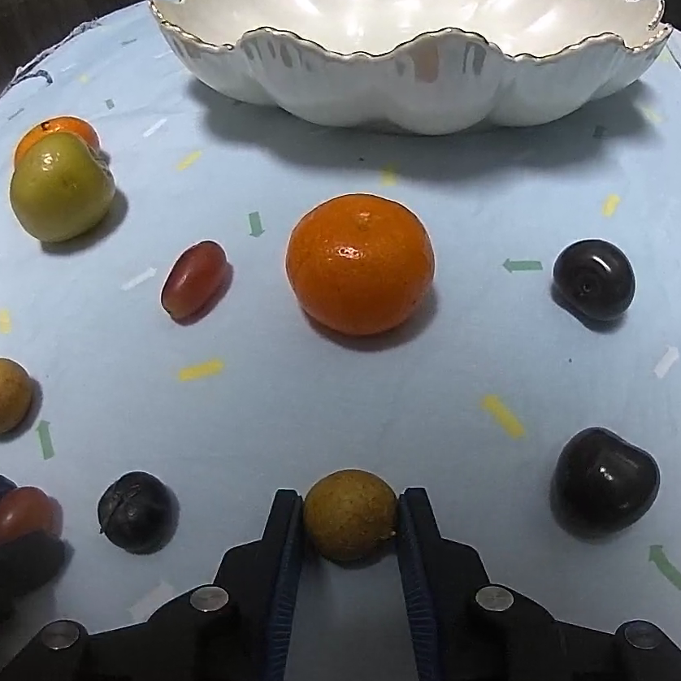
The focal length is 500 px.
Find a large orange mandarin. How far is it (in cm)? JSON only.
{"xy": [361, 262], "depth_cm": 13.6}
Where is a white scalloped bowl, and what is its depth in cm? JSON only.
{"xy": [416, 45], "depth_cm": 13.7}
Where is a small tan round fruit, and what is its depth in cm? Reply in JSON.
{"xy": [349, 514], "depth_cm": 11.0}
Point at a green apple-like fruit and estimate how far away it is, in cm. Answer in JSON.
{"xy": [62, 196], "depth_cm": 17.0}
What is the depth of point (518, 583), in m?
0.114
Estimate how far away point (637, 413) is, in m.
0.136
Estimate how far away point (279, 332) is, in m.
0.161
